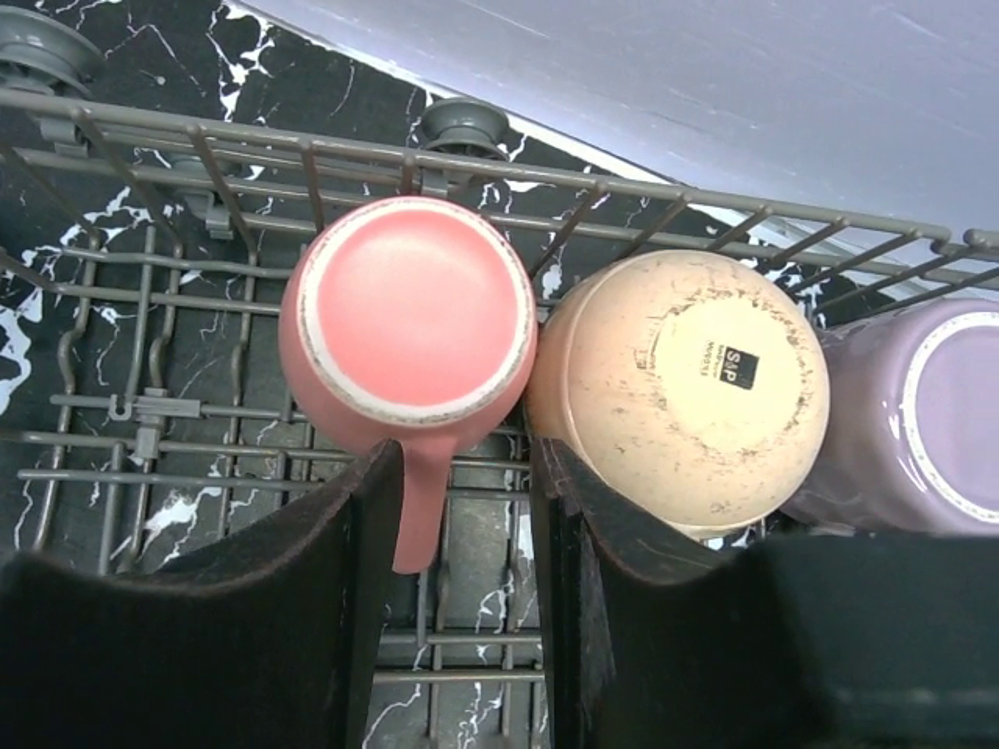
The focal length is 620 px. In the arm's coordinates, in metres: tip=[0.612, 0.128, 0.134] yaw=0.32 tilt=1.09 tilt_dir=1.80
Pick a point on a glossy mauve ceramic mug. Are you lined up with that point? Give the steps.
Glossy mauve ceramic mug: at (411, 320)
Going straight down, the gripper lands at: (461, 453)
Error right in the picture ≈ -0.014 m
Error up in the picture ≈ 0.031 m
Picture right, in the arm's axes = (cos(yaw), sin(yaw)) = (cos(0.32), sin(0.32)) = (0.949, 0.315)
Picture up, in the arm's axes = (-sin(yaw), cos(yaw)) = (-0.315, 0.949)
Move = error right × picture right + error up × picture up = -0.014 × (0.949, 0.315) + 0.031 × (-0.315, 0.949) = (-0.023, 0.025) m
Target = tip + move = (0.612, 0.128) + (-0.023, 0.025) = (0.589, 0.153) m
Distance to move = √((-0.023)² + 0.025²) = 0.034 m
Lined up (within 0.02 m)? 0.034 ≥ 0.02, so no
